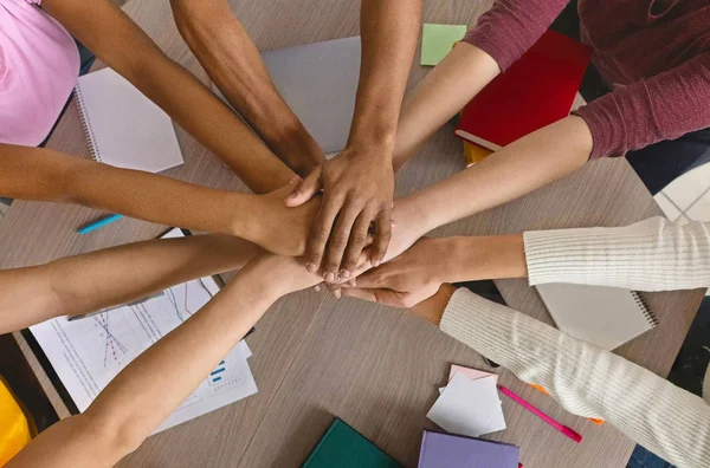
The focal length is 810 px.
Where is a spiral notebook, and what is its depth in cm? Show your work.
Location: (598, 312)
Edge pixels: (540, 296), (657, 324)
Span in pixels = sqrt((657 - 540)^2 + (324 - 296)^2) = 120 px
Real span: about 16.0 cm
Distance from the camera = focal length * real span / span in pixels = 810 * 16.0 / 120 = 108.0 cm
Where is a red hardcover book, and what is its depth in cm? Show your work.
Location: (527, 93)
Edge pixels: (468, 140), (586, 46)
Span in pixels = sqrt((586 - 468)^2 + (140 - 46)^2) = 151 px
Real span: about 20.7 cm
Distance from the camera = focal length * real span / span in pixels = 810 * 20.7 / 151 = 111.0 cm
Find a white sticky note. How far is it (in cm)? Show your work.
Location: (469, 407)
Edge pixels: (432, 407), (502, 409)
Span in pixels = sqrt((502 - 432)^2 + (409 - 407)^2) = 70 px
Real span: about 9.2 cm
Distance from the camera = focal length * real span / span in pixels = 810 * 9.2 / 70 = 106.5 cm
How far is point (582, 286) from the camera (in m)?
1.082
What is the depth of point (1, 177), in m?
0.963
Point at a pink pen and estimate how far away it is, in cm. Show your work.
Location: (542, 415)
Edge pixels: (498, 387), (581, 440)
Span in pixels = sqrt((581 - 498)^2 + (440 - 387)^2) = 98 px
Real span: about 13.0 cm
Distance from the camera = focal length * real span / span in pixels = 810 * 13.0 / 98 = 107.4 cm
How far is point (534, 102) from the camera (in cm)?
110.9
